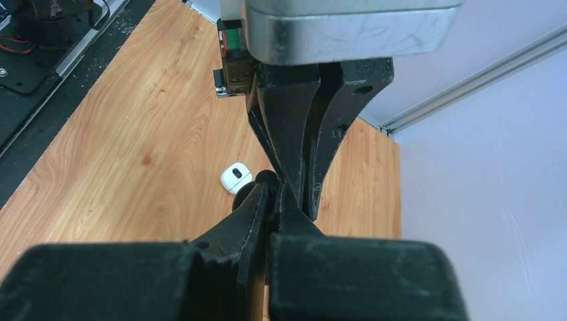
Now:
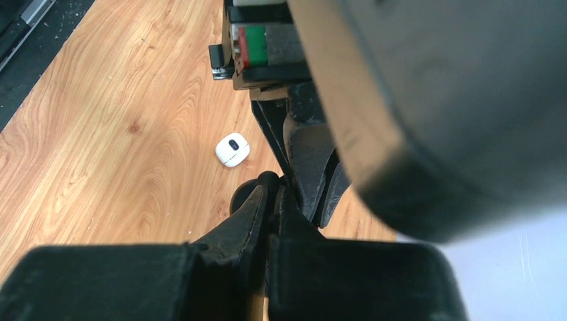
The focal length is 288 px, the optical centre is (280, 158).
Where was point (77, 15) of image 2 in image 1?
[100, 67]
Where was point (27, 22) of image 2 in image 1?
[60, 75]
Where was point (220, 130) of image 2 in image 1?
[225, 160]
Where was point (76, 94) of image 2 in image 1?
[97, 132]
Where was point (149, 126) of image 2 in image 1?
[160, 159]
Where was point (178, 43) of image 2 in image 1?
[186, 86]
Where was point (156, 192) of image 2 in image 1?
[166, 218]
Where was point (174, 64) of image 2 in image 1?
[183, 104]
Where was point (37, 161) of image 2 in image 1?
[61, 191]
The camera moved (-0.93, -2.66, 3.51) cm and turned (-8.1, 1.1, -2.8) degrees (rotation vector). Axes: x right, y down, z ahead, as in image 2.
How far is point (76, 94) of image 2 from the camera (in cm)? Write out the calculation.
Same point in image 1: (97, 132)
Lens distortion: small
Corrected for the turn = (97, 132) rotated by (8.1, -1.1, 2.8) degrees = (87, 80)
Disparity in y = 80 − 94 = -14 px
Pixels from centre = 80 − 158 = -78 px
Depth = (focal length × move down − pixels from centre × move ahead) ÷ disparity = (288 × (-2.66) − (-78) × 3.51) ÷ (-14) = (-766.08 − (-273.78)) ÷ (-14) = -492.3 ÷ (-14) = 35.2 cm
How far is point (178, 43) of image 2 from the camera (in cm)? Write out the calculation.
Same point in image 1: (186, 86)
Lens distortion: small
Corrected for the turn = (186, 86) rotated by (8.1, -1.1, 2.8) degrees = (180, 35)
Disparity in y = 35 − 43 = -8 px, too small to triangulate
Depth ≈ 45.5 cm
